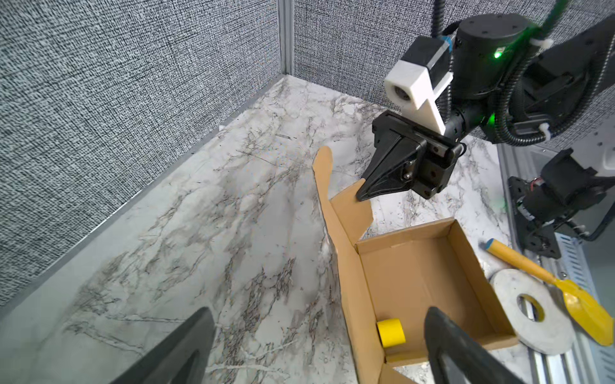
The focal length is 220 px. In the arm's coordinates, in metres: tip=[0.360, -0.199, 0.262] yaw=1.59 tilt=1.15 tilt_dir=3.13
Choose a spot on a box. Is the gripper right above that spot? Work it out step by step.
Box: at (408, 269)
Spot straight below the gripper: (300, 365)
Offset right in the picture ≈ 0.164 m
Offset up in the picture ≈ 0.111 m
Picture right, in the arm's axes = (cos(yaw), sin(yaw)) = (cos(1.59), sin(1.59)) = (-0.019, 1.000)
Picture up, in the arm's axes = (-sin(yaw), cos(yaw)) = (-1.000, -0.019)
Move = offset right × picture right + offset up × picture up = 0.164 × (-0.019, 1.000) + 0.111 × (-1.000, -0.019) = (-0.114, 0.162) m
New position = tip + move = (0.360, -0.199) + (-0.114, 0.162) = (0.246, -0.037) m
Length of the move = √((-0.114)² + 0.162²) = 0.198 m
Lined up (within 0.02 m)? 0.198 ≥ 0.02, so no
